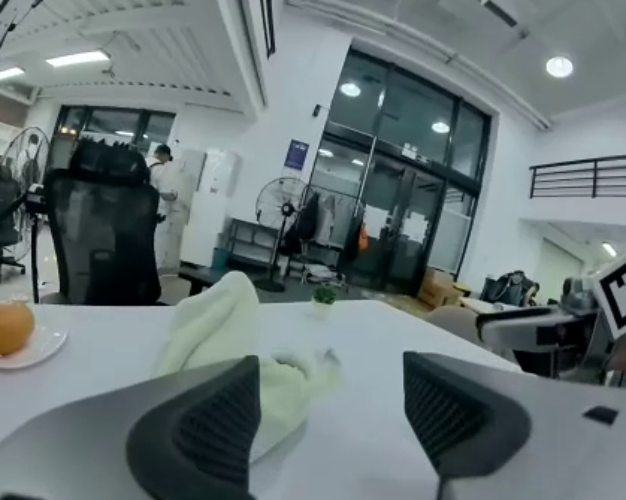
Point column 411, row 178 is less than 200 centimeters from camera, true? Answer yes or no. no
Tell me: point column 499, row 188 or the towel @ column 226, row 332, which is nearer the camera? the towel @ column 226, row 332
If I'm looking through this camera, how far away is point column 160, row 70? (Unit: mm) 2426 millimeters
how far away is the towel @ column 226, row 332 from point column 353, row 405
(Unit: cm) 21.3 centimeters
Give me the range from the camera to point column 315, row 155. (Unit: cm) 337.1 centimeters
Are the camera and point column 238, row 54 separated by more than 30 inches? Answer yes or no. yes
